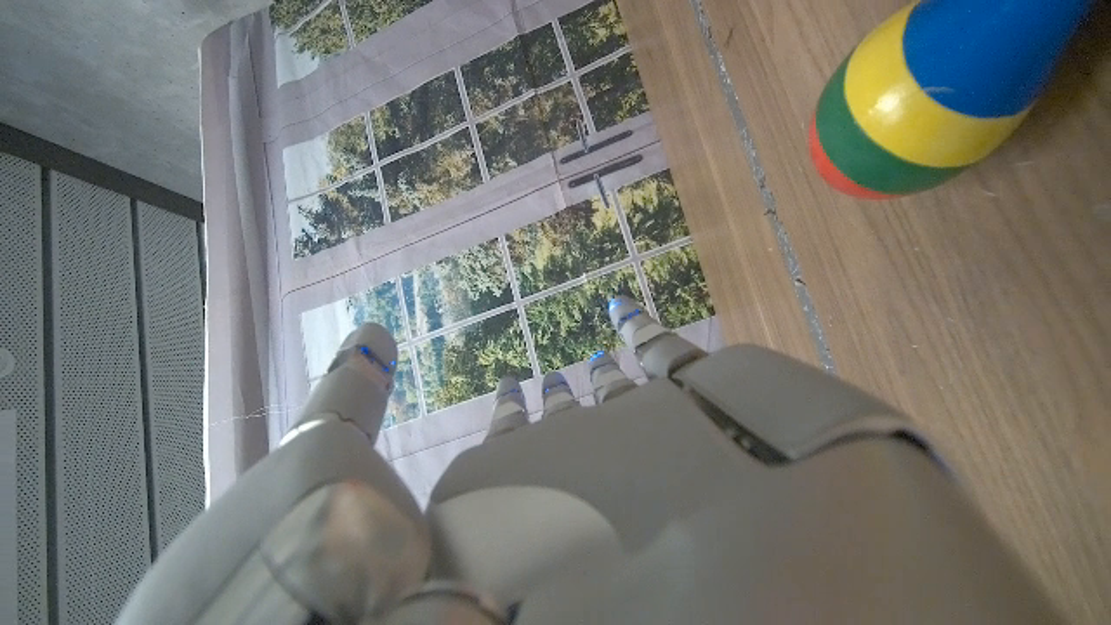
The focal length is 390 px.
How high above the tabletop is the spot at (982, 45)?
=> It's 3.6 cm up.
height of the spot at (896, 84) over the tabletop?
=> Its height is 5.0 cm.
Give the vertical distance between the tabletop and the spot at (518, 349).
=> Its height is 30.1 cm.
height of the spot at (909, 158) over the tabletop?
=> Its height is 4.5 cm.
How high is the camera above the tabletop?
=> The camera is at 16.0 cm.
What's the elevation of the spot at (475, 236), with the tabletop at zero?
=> Its height is 33.6 cm.
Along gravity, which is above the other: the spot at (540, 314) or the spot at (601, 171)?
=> It's the spot at (540, 314).
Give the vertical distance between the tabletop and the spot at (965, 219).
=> Its height is 0.0 cm.
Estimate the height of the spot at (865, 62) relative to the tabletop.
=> It's 5.1 cm up.
